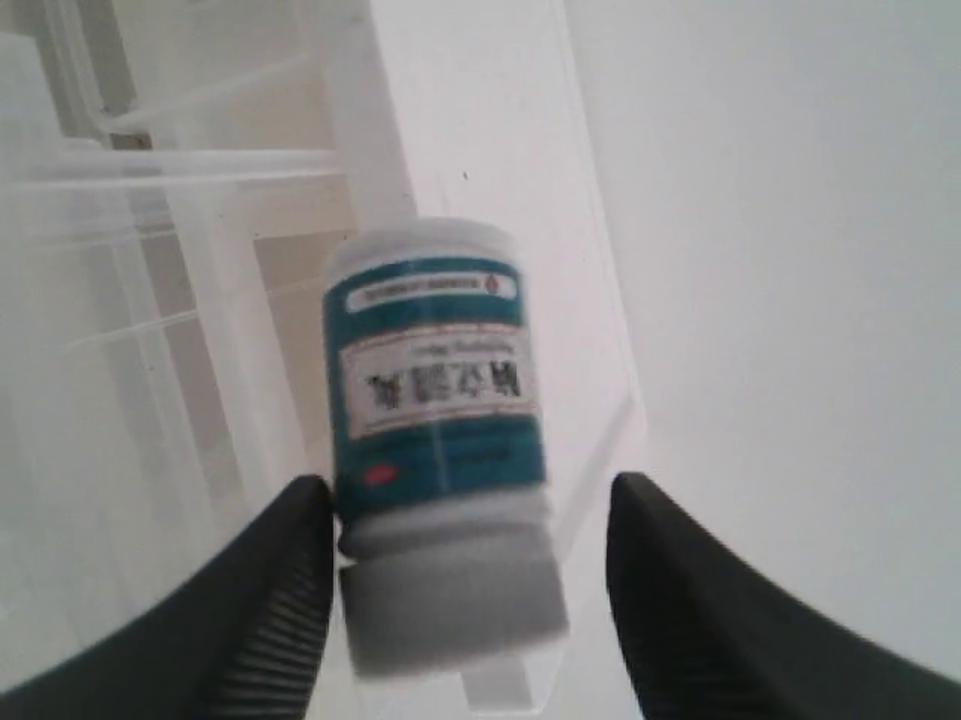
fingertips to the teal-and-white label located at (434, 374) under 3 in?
Yes.
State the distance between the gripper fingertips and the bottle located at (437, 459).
1.8 cm, roughly.
